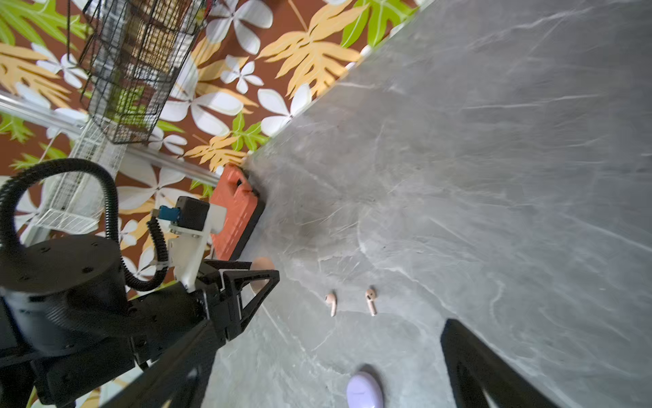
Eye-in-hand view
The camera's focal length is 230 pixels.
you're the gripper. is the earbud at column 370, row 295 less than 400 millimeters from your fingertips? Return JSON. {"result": true}
